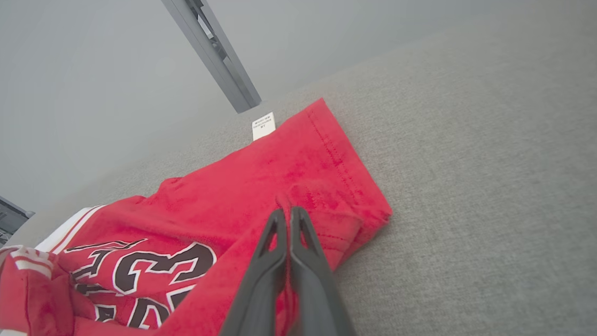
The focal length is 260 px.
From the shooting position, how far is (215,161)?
0.278 m

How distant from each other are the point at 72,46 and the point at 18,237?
398 millimetres

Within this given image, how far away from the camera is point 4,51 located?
1.762 ft

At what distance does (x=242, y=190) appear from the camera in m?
0.212

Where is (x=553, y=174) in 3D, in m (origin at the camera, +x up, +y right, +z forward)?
(-0.003, 0.131, 0.138)

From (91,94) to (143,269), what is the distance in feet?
2.097

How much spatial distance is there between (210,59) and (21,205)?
0.953 metres

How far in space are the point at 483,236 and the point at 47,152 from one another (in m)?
1.017

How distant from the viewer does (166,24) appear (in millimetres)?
527

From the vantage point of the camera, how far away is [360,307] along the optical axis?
0.402ft

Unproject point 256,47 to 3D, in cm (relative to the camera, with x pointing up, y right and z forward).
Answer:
(24.8, -8.7, 56.8)

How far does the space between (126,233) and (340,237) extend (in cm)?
20.4

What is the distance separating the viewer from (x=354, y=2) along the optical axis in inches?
20.24

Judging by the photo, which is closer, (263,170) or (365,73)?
(263,170)

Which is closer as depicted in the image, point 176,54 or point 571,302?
point 571,302

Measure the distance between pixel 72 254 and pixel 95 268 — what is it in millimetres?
33

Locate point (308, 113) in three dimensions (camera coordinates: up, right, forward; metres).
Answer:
(0.044, 0.008, 0.226)

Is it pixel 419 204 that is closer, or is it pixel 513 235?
pixel 513 235

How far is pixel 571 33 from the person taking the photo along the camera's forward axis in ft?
0.691

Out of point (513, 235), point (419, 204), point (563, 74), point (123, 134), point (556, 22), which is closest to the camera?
point (513, 235)

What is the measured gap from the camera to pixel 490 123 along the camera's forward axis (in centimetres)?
17.4

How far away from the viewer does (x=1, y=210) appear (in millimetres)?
1128

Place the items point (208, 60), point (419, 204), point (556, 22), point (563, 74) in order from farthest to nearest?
point (208, 60)
point (556, 22)
point (563, 74)
point (419, 204)
